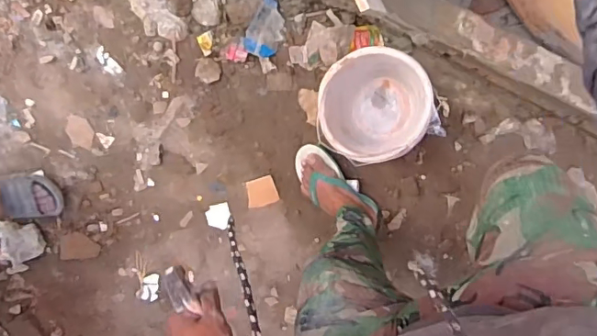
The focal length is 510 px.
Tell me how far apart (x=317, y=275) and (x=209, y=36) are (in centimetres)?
75.4

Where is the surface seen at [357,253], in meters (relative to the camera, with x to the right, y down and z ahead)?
(0.115, 0.167, 0.994)

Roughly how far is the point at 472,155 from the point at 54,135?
113.4cm

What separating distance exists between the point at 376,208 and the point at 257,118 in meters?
0.40

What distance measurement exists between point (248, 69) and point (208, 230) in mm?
454

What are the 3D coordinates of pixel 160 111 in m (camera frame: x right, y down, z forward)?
(-0.369, -0.151, 1.368)

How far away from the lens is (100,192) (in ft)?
4.66

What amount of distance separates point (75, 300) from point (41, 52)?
0.70 m

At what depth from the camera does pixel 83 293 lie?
1469 millimetres

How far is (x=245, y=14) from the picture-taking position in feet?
4.27

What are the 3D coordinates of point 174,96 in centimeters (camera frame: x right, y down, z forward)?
(-33.1, -18.9, 136.1)

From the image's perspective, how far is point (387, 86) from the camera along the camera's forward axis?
4.315 ft

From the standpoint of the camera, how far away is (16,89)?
1387 mm

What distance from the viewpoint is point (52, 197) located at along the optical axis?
135.5 cm

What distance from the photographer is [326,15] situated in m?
1.34

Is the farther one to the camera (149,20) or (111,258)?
(111,258)

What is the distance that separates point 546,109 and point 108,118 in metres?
1.13

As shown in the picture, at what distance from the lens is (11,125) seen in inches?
55.25

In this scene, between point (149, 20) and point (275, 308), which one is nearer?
point (149, 20)

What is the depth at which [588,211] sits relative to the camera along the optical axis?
26.56 inches
